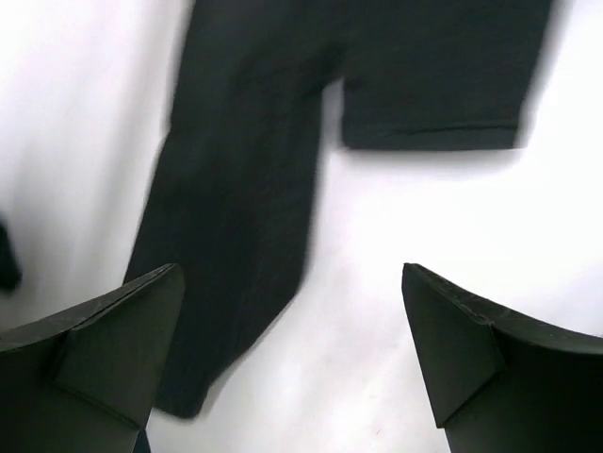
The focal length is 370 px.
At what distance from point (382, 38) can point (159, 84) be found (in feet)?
0.674

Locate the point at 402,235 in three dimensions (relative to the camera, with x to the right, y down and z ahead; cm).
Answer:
(7.7, 0.3, 28.6)

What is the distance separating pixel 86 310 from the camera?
0.096m

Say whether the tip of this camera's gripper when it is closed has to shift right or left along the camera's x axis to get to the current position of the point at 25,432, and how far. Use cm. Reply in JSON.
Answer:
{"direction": "left", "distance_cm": 4.7}

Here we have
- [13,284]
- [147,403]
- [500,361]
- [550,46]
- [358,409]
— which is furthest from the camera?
[13,284]

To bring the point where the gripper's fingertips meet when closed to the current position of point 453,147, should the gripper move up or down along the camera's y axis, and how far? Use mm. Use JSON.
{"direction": "up", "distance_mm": 73}

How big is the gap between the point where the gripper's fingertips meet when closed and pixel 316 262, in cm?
16.6

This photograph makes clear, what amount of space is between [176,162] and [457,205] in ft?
0.794

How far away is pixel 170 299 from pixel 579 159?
0.860ft

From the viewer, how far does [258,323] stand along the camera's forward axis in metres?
0.341

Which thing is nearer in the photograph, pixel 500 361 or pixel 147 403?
pixel 500 361

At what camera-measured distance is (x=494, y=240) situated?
0.866 ft

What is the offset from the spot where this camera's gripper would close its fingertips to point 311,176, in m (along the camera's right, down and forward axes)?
(0.012, -0.061, 0.147)

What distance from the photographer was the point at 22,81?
1.287ft

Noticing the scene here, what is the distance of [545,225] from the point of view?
0.826ft

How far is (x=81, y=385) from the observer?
3.29 inches

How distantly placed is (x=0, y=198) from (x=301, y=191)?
390 millimetres

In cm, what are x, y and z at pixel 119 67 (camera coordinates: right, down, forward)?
(-17.6, -15.6, 34.7)

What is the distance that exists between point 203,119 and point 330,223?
0.140m

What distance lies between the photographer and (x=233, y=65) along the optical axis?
292mm

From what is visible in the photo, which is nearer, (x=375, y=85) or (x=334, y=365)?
(x=375, y=85)

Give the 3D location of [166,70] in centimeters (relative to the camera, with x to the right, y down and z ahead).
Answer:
(-12.4, -14.5, 33.0)

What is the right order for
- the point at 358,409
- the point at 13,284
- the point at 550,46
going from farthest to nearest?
the point at 13,284 → the point at 358,409 → the point at 550,46

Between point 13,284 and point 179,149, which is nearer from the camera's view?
point 179,149

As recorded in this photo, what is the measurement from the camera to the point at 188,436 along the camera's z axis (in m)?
0.401

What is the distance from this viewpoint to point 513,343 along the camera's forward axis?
7.0 centimetres

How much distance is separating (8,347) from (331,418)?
31.7cm
